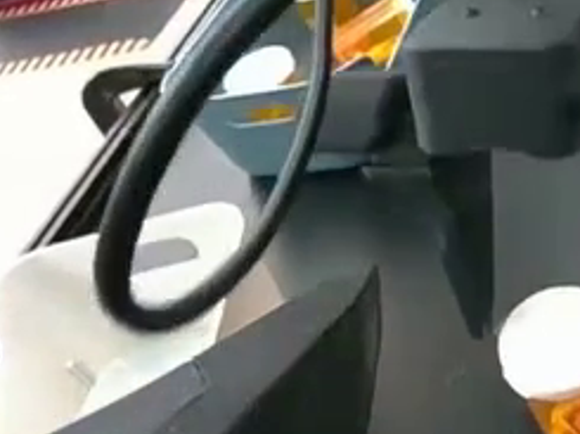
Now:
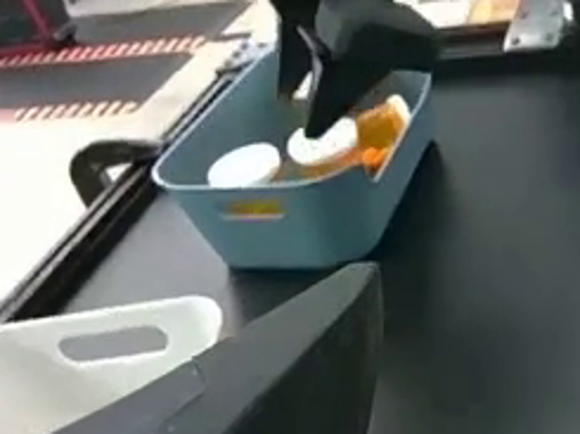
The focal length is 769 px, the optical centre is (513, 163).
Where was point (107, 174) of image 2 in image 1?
[121, 100]
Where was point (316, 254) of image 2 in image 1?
[333, 154]
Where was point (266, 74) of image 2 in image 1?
out of view
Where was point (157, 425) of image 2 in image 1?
on the gripper
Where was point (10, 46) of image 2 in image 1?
out of view
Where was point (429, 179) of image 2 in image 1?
hidden
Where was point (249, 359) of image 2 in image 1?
on the gripper
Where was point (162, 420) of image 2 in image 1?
on the gripper
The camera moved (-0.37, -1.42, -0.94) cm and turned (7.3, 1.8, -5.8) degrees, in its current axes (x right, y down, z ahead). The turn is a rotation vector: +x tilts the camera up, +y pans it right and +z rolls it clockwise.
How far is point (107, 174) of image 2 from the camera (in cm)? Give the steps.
Same point in image 1: (121, 100)
Lens distortion: small
Without the rotation = (121, 100) rotated by (-7.3, -1.8, 5.8) degrees = (96, 157)
Shift in y = 157 - 174 = -17 px
Pixels from centre = 157 - 163 = -6 px
Depth = (focal length × move down - pixels from centre × move ahead) / shift = (769 × (-1.42) - (-6) × (-0.94)) / (-17) = (-1091.98 - 5.64) / (-17) = -1097.62 / (-17) = 64.6 cm
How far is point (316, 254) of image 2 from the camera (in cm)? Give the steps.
Same point in image 1: (333, 154)
Lens distortion: small
Without the rotation = (333, 154) rotated by (-7.3, -1.8, 5.8) degrees = (303, 233)
Shift in y = 233 - 254 = -21 px
Pixels from centre = 233 - 163 = 70 px
Depth = (focal length × move down - pixels from centre × move ahead) / shift = (769 × (-1.42) - 70 × (-0.94)) / (-21) = (-1091.98 - (-65.8)) / (-21) = -1026.18 / (-21) = 48.9 cm
